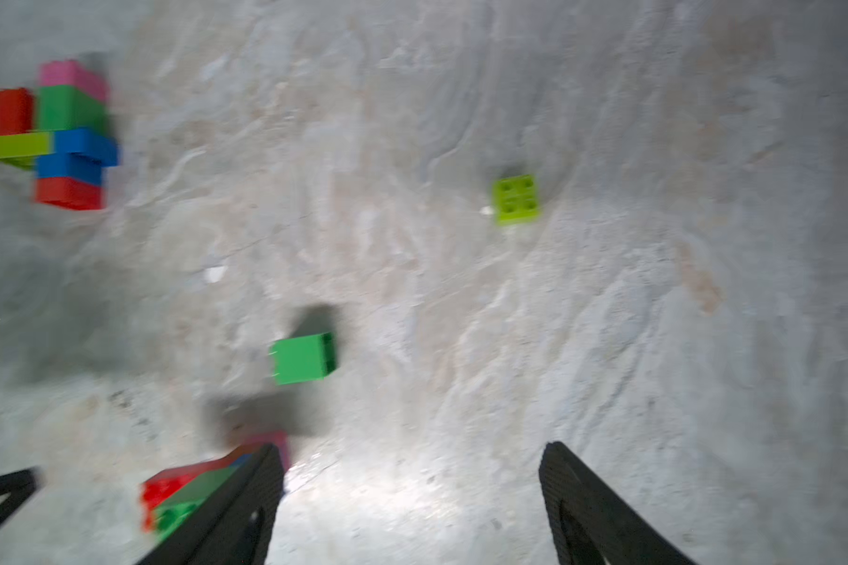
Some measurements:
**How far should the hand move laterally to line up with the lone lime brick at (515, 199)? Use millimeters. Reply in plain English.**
Seen from the wrist camera, the lone lime brick at (515, 199) is offset from the fingertips by 86mm to the right.

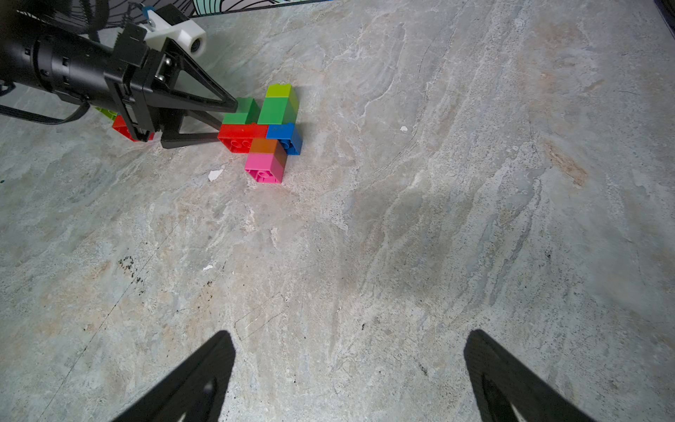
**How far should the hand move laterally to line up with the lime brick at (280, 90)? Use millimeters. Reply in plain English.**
Seen from the wrist camera, the lime brick at (280, 90) is offset from the fingertips by 85mm to the left.

